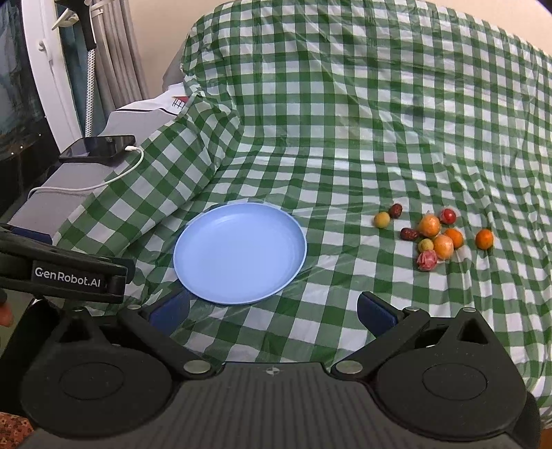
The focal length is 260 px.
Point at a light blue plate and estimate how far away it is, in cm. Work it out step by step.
Pixel: (193, 263)
Endpoints: (172, 259), (307, 246)
Apparent span = √((307 - 172)² + (259 - 246)²) = 136 px
Actual span ≈ 20.0 cm
Depth = focal length · actual span / apparent span = 260 · 20.0 / 136 = 38.2 cm
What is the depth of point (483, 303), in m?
0.28
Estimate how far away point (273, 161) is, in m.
0.59
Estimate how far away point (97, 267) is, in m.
0.11
